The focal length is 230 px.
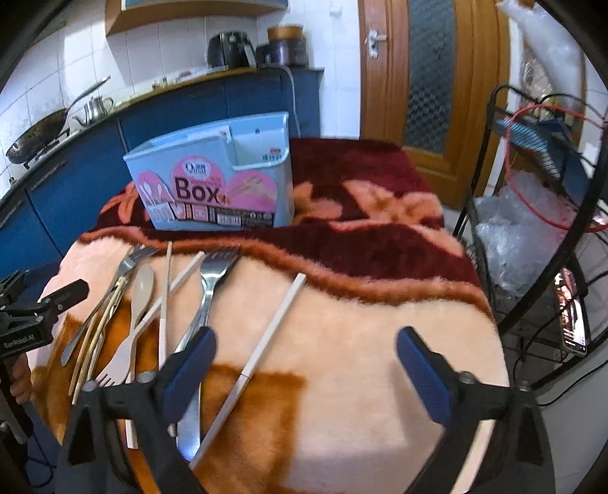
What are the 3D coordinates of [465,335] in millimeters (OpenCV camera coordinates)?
(120, 53, 138)

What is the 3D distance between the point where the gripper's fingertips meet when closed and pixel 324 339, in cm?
2.7

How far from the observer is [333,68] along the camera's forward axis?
3.530 ft

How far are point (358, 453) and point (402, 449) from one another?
26 mm

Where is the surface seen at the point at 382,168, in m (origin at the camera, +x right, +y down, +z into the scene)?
(0.120, -0.148, 0.325)

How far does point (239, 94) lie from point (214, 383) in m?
1.090

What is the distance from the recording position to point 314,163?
345mm

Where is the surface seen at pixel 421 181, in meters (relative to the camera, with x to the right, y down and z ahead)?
(0.171, -0.120, 0.296)

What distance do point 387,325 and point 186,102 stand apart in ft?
3.081

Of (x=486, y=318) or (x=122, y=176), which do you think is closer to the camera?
(x=486, y=318)

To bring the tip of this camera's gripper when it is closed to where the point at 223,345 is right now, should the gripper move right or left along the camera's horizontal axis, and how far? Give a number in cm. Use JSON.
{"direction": "left", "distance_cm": 5.8}

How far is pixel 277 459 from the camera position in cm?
9.5

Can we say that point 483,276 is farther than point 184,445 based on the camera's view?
Yes

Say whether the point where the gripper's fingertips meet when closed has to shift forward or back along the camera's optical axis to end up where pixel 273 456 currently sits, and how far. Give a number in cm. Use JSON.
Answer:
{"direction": "back", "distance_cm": 3.3}

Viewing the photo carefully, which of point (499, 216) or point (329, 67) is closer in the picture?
point (499, 216)

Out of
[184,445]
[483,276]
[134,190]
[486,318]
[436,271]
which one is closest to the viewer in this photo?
[184,445]

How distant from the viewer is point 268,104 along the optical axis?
3.172 ft

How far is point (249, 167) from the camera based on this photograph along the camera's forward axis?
0.192 m

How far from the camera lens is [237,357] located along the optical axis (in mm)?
143

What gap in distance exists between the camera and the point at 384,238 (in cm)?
20.9

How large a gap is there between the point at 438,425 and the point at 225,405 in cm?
13.0

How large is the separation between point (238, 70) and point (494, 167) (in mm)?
1405

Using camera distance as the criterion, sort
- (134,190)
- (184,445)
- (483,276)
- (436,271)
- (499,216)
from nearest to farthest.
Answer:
(184,445), (436,271), (483,276), (499,216), (134,190)

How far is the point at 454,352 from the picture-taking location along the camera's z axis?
0.131 metres

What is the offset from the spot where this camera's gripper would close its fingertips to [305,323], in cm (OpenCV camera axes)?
(0.0, 0.5, 3.0)

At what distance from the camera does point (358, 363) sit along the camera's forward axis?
136mm

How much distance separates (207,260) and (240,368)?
97 mm
